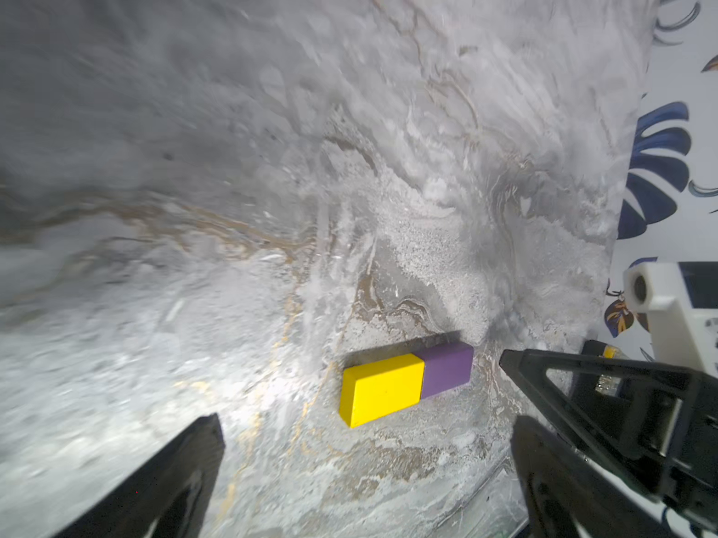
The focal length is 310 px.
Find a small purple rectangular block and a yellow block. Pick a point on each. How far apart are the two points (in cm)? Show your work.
Small purple rectangular block: at (448, 360), depth ≈ 23.2 cm
Yellow block: at (380, 385), depth ≈ 19.3 cm
Difference in the image plane ≈ 5.3 cm
Depth difference = 23.2 - 19.3 = 3.9 cm
Distance = sqrt(difference in the image plane^2 + depth difference^2) = sqrt(5.3^2 + 3.9^2) = 6.6 cm
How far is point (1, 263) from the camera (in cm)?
10.1
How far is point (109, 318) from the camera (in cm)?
12.0
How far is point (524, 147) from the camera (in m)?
0.280
